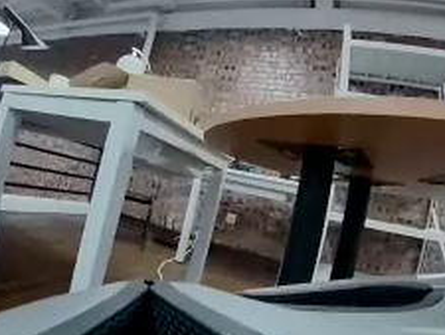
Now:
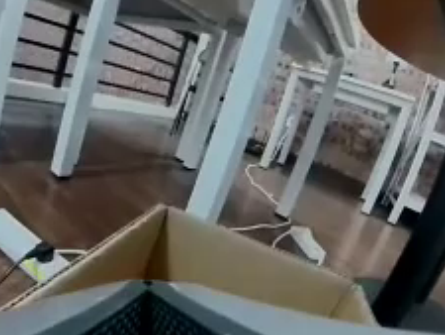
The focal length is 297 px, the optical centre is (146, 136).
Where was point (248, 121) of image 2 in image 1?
[102, 259]
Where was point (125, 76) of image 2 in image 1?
[44, 177]
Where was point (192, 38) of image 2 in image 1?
hidden
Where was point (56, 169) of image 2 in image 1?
out of view
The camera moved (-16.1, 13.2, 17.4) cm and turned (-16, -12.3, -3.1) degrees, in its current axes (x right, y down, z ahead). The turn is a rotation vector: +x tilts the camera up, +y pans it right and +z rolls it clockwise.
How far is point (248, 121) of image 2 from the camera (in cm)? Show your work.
In image 1: (102, 259)
Lens distortion: too large to triangulate
Depth ~ 52.8 cm
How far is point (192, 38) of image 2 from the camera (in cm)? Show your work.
In image 1: hidden, so can't triangulate
Depth ~ 322.0 cm
